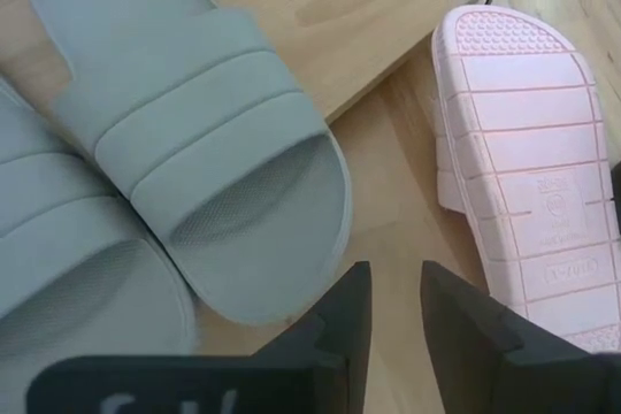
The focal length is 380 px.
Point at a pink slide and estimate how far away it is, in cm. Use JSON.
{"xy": [522, 161], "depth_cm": 22.6}
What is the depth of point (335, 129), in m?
0.279
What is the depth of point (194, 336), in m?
0.169
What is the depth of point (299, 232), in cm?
18.5
